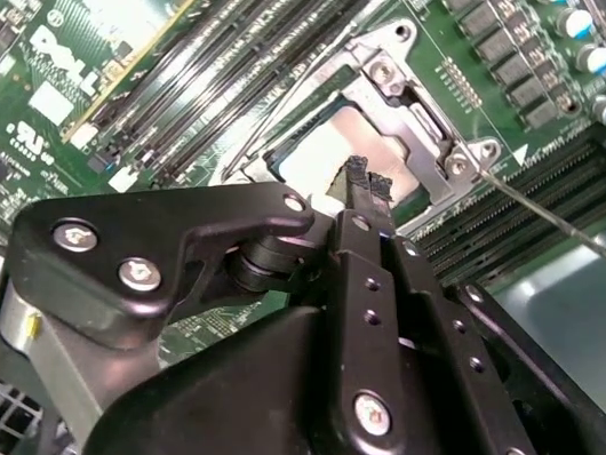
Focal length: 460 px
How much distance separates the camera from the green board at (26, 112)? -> 17.8 cm
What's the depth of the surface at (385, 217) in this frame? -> 13.6 cm
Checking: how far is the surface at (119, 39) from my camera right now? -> 16.1 cm
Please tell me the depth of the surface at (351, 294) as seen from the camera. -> 8.6 cm
